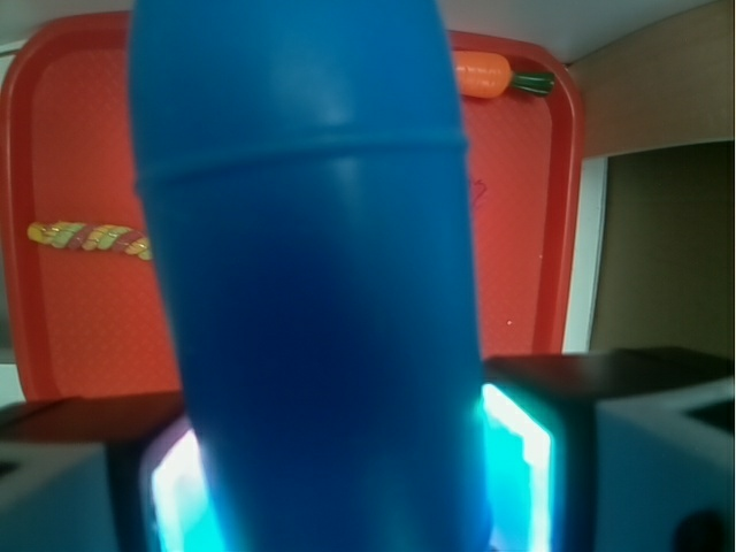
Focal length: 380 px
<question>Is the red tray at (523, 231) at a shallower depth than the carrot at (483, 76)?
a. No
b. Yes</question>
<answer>a</answer>
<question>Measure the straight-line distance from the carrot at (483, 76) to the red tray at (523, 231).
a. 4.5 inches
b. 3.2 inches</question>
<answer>a</answer>
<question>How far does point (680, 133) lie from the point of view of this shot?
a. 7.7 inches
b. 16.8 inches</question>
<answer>a</answer>
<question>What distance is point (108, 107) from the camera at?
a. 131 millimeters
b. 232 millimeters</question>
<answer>b</answer>
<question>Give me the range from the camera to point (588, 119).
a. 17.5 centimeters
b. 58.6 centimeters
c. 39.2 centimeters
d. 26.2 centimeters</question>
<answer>d</answer>
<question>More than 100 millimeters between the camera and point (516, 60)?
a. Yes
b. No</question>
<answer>a</answer>
